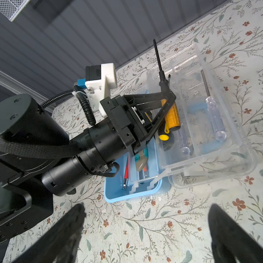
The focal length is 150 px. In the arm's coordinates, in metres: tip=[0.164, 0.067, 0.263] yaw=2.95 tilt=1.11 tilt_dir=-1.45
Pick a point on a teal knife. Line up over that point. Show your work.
Teal knife: pixel (141, 159)
Where the gripper would land: (214, 219)
Error right in the picture ≈ -0.110 m
Error up in the picture ≈ 0.106 m
Picture right, in the arm's axes = (cos(yaw), sin(yaw)) = (cos(2.95), sin(2.95)) = (-0.982, 0.190)
Picture up, in the arm's axes = (-sin(yaw), cos(yaw)) = (-0.190, -0.982)
Move = error right × picture right + error up × picture up = -0.110 × (-0.982, 0.190) + 0.106 × (-0.190, -0.982) = (0.088, -0.125) m
Goal = tip + move = (0.164, 0.067) + (0.088, -0.125) = (0.252, -0.058) m
Length of the move = √(0.088² + (-0.125)²) = 0.153 m
Lined up before the move (within 0.02 m)? 0.153 ≥ 0.02, so no
